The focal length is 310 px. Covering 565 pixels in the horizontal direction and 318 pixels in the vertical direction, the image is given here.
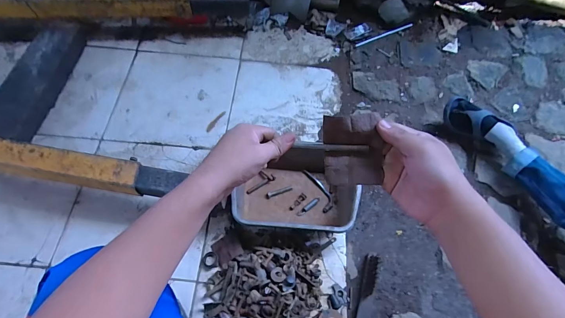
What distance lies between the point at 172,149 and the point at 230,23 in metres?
0.576

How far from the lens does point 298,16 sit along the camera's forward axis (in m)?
1.228

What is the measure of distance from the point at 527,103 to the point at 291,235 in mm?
934

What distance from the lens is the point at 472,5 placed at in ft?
4.106

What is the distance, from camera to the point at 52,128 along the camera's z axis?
995 millimetres

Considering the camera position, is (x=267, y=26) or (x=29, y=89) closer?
(x=29, y=89)

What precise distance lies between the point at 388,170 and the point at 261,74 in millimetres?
839

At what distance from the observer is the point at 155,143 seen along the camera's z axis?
3.293 feet

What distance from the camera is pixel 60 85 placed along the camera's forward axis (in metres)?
1.058

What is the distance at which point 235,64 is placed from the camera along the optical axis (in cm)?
115.6

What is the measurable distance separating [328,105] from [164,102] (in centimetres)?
57.1

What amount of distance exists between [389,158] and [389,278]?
0.564 m

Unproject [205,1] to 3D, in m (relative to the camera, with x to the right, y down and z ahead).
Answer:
(-0.266, -0.544, 1.069)

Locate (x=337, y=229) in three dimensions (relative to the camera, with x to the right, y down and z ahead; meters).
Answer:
(0.141, 0.179, 0.790)

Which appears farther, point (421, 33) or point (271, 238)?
point (421, 33)

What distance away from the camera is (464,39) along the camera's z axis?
46.90 inches

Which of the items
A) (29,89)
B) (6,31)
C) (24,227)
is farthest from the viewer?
(6,31)

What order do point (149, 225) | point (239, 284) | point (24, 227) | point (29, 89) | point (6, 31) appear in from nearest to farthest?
point (149, 225)
point (239, 284)
point (24, 227)
point (29, 89)
point (6, 31)

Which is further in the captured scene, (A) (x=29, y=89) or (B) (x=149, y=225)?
(A) (x=29, y=89)

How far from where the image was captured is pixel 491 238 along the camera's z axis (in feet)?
1.024

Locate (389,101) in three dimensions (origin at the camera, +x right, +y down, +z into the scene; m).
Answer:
(0.375, -0.201, 1.088)

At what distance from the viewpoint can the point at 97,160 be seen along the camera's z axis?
797 millimetres

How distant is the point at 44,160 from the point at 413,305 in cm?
102.4
